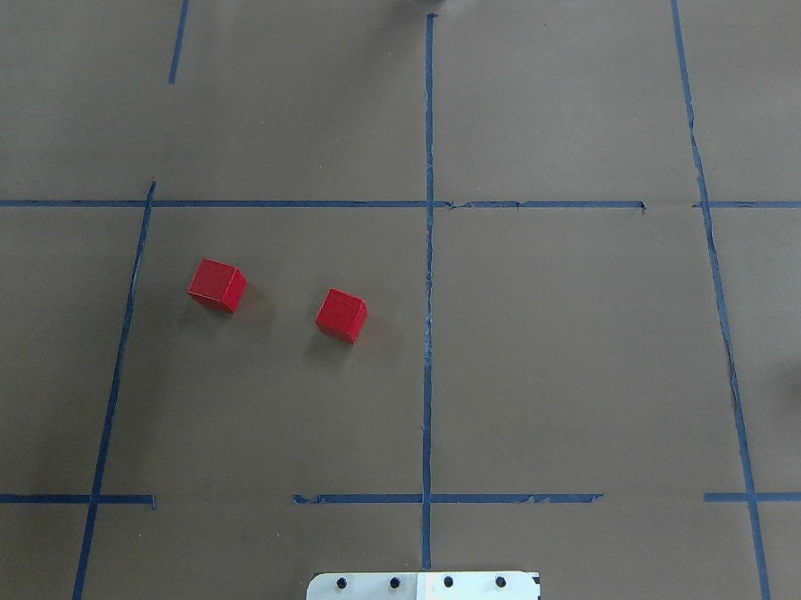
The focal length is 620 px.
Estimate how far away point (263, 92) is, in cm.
96.8
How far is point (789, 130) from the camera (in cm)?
94.4
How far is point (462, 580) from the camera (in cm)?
71.2
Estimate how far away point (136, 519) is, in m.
0.743
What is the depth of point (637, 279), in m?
0.857
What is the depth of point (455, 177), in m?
0.913
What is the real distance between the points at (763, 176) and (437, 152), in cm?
48.3
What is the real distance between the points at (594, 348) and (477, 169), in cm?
31.1
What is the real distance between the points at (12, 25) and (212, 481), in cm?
81.7
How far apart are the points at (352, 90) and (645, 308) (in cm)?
54.7
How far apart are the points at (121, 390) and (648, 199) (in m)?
0.761
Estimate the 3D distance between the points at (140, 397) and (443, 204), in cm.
47.7
